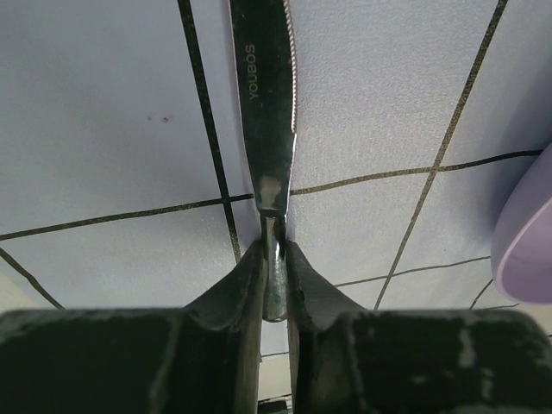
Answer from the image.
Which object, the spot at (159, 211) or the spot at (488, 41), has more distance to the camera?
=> The spot at (159, 211).
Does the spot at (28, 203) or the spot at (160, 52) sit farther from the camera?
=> The spot at (28, 203).
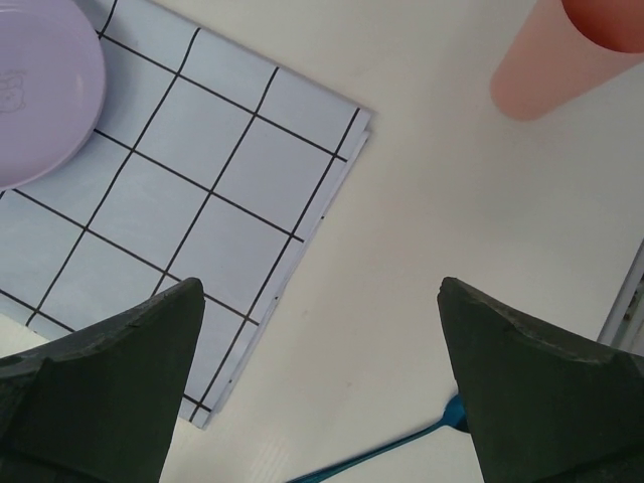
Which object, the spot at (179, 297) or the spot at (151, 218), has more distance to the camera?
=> The spot at (151, 218).
